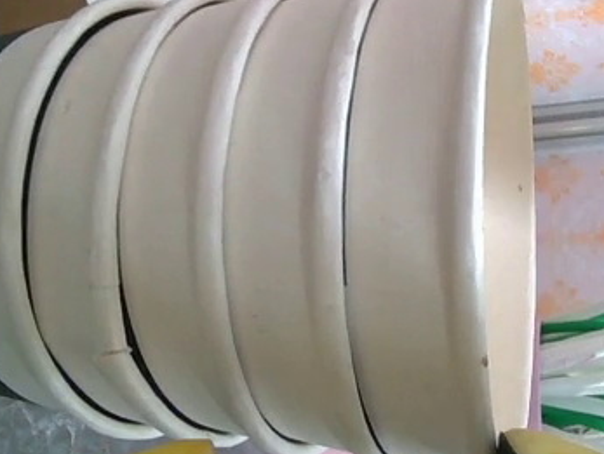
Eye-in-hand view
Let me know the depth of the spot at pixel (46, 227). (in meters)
0.099 m.
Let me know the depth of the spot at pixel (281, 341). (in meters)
0.089 m.
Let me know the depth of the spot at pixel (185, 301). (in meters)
0.092 m.
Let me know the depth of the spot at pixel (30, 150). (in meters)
0.103 m.
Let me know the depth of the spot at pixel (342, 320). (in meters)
0.084 m.
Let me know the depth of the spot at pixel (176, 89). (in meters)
0.095 m.
